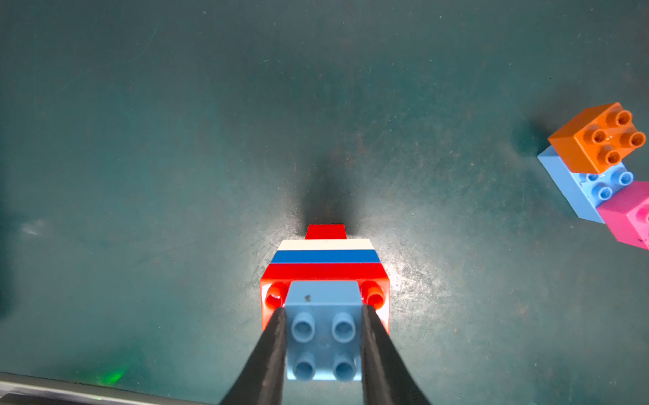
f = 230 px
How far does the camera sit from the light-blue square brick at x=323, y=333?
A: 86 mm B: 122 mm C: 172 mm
A
